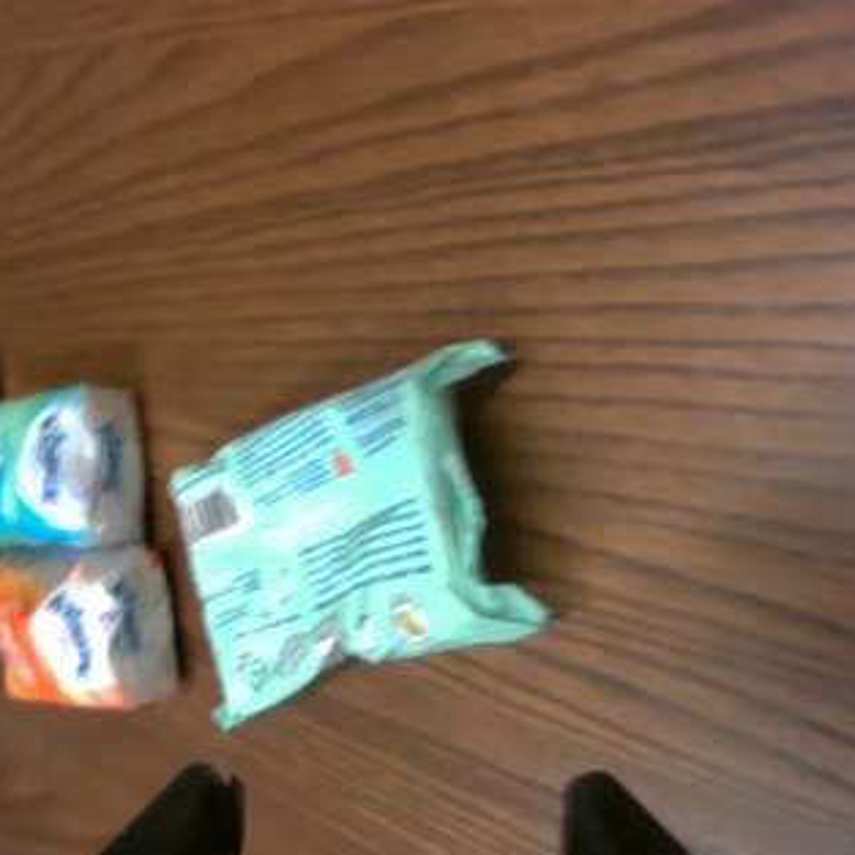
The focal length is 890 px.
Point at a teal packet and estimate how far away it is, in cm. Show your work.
Pixel: (329, 506)
Edge pixels: (320, 402), (396, 656)
Size in the image = sqrt((396 - 320)^2 + (656 - 402)^2) = 265 px
Physical size ≈ 6.6 cm
Depth = focal length * physical size / size in the image = 890 * 6.6 / 265 = 22.2 cm
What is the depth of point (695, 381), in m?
0.20
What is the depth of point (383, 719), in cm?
25.4
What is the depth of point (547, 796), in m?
0.23
